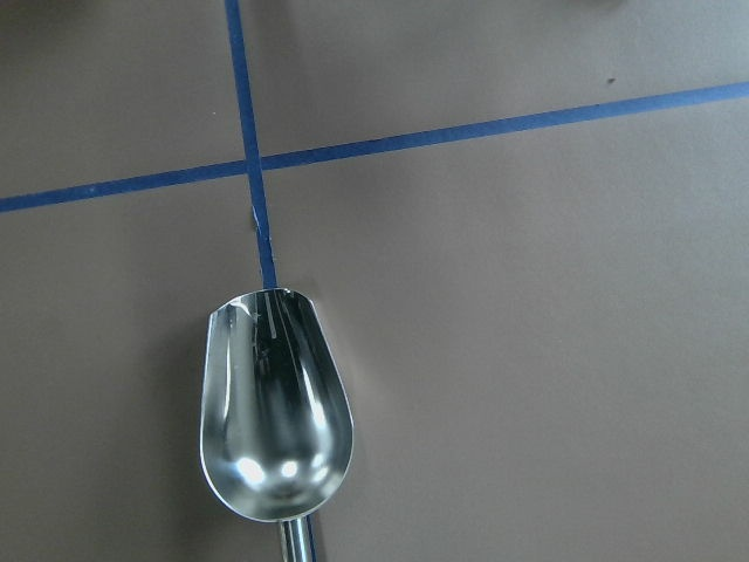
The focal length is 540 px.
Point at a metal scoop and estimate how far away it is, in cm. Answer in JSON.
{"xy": [276, 426], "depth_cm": 35.1}
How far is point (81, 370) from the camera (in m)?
0.386
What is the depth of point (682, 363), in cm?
37.2
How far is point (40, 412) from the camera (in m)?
0.386
